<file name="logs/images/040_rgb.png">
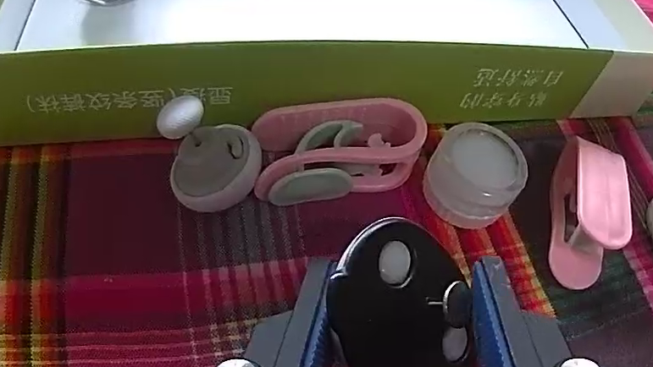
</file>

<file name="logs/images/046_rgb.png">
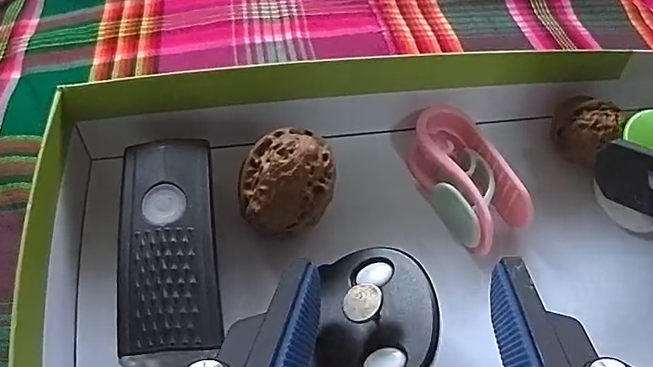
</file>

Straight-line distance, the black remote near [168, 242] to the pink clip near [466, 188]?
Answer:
Straight line: 0.086 m.
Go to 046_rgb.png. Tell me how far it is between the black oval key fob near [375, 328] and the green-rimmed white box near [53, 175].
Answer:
Roughly 0.098 m in a straight line.
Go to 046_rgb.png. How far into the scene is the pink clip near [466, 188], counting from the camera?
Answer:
It's roughly 0.154 m from the lens.
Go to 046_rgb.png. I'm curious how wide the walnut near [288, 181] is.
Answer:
It measures about 0.027 m.
